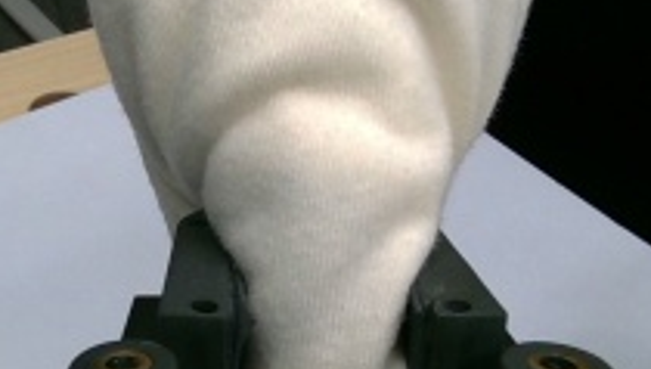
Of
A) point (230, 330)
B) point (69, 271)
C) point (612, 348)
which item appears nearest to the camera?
point (230, 330)

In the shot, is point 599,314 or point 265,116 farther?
point 599,314

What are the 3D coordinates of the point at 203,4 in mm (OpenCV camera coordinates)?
(-16, -24, 90)

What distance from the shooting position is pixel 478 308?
85mm

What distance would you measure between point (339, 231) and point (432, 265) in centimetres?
1.7

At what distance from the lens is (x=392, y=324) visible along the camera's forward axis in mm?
90

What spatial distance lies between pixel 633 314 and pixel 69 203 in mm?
356

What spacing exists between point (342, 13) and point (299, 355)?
44 mm

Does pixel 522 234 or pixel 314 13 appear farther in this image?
pixel 522 234

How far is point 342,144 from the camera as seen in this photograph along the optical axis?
86 mm

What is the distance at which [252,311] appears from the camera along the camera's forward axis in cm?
9.0

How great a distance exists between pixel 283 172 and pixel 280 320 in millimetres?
20

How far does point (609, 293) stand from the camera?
451mm

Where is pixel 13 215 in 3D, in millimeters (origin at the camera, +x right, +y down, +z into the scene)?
(-174, 17, 358)

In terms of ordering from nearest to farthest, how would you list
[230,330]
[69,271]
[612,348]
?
[230,330] → [69,271] → [612,348]

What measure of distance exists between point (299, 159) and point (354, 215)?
0.033 feet

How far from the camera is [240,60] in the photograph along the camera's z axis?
0.087 metres

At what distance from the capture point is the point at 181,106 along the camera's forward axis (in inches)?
3.66

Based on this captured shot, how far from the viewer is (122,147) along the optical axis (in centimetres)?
42.2

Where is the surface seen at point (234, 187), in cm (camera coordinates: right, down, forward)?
(-1.2, 0.0, 9.0)

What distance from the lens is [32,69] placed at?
0.488 meters

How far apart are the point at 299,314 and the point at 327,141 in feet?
0.075

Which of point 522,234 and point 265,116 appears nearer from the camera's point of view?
point 265,116
